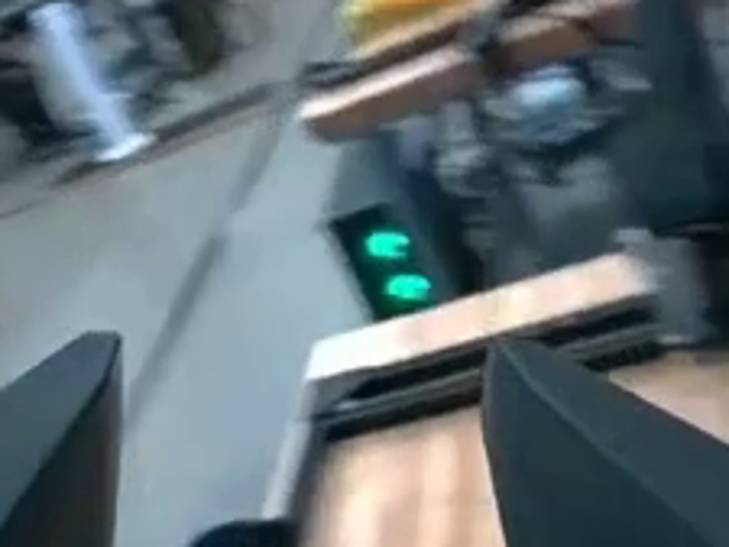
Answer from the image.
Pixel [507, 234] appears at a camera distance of 249 cm.
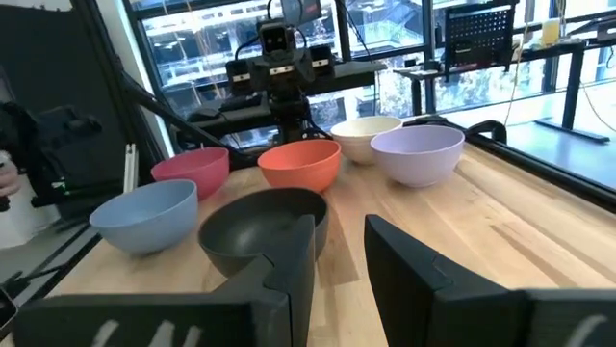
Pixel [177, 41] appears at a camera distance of 314 cm.
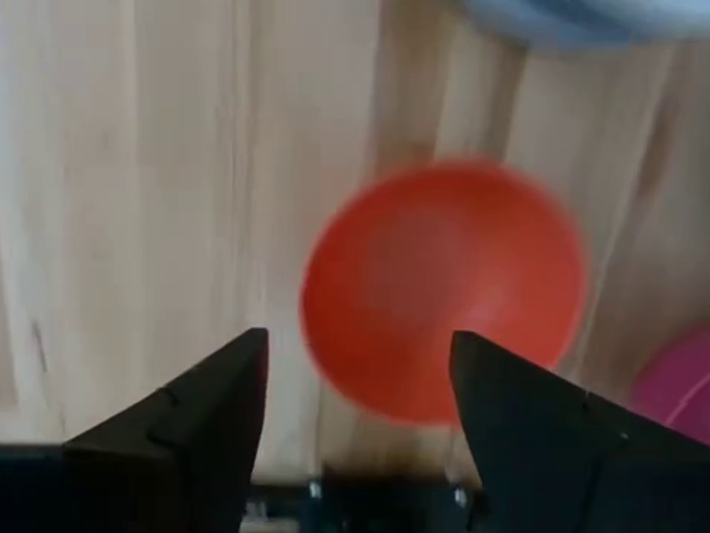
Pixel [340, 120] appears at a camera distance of 29 cm.
